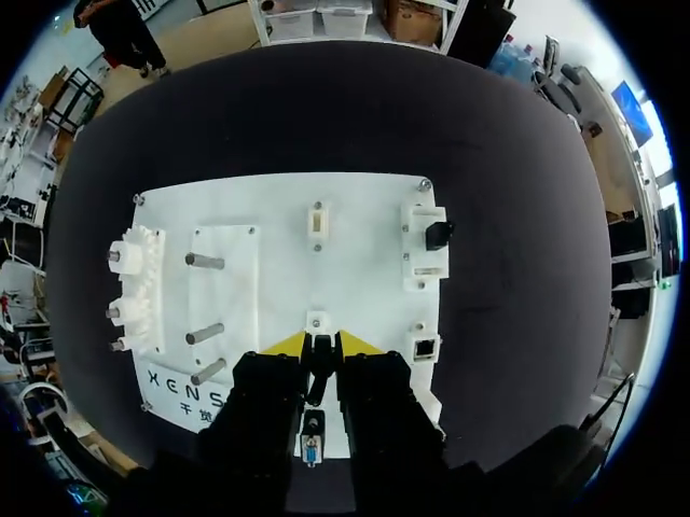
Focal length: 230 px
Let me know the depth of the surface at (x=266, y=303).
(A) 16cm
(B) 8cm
(A) 16cm
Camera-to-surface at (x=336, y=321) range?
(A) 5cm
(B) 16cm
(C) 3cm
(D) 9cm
(B) 16cm
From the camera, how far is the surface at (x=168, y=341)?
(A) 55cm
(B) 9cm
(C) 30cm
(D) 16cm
(D) 16cm
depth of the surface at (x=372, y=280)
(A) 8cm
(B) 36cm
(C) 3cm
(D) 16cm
(D) 16cm
